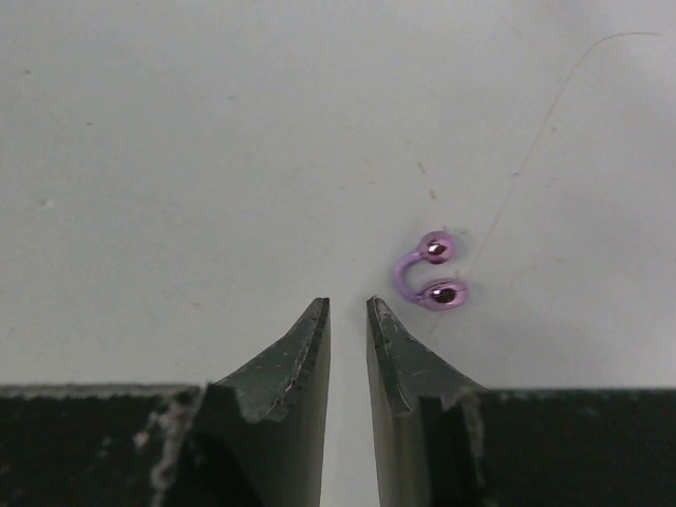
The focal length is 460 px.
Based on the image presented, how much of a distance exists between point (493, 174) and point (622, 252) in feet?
0.266

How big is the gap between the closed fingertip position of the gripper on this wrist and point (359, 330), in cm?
2.6

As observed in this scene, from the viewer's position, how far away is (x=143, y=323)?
148 mm

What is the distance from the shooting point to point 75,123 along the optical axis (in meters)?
0.134

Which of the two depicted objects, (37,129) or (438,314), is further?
(438,314)

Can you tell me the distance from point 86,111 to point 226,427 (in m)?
0.128

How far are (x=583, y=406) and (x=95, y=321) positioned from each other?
0.146 meters

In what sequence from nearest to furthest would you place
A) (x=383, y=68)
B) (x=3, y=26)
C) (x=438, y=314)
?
(x=3, y=26) → (x=383, y=68) → (x=438, y=314)

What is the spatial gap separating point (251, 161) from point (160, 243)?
0.130 ft

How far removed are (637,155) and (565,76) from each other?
0.175 feet

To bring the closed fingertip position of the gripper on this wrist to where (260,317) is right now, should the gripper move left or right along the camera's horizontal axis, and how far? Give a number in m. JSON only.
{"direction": "left", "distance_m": 0.030}

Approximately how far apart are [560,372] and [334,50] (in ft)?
0.557

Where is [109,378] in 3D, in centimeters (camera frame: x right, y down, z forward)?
(-7.4, 4.1, 14.8)

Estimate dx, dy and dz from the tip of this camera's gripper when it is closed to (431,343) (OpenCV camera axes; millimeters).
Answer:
(35, 19, 33)

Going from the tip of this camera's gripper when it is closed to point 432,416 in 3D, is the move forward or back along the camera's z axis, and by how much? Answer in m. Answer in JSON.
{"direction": "back", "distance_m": 0.107}

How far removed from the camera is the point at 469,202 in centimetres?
17.8

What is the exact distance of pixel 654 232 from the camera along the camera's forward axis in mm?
210

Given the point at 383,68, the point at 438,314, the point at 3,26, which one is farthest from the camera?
the point at 438,314

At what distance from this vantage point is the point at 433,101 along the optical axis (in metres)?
0.167

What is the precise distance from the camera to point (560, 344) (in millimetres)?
203

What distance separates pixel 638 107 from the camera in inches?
7.70

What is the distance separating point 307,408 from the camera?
0.075 metres

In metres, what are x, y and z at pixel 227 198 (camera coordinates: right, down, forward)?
(-0.036, -0.018, 0.150)

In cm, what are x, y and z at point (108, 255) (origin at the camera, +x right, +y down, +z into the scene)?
(-7.1, 0.0, 14.2)

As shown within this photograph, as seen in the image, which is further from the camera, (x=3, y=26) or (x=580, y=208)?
(x=580, y=208)

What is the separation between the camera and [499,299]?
18.9cm

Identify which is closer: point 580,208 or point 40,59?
point 40,59
